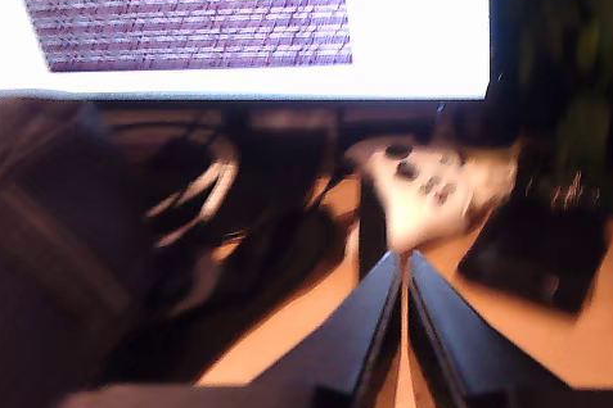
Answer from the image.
gripper opening for the white game controller at (432, 190) = 0.074 m
the white game controller at (432, 190) depth from viewpoint = 0.453 m
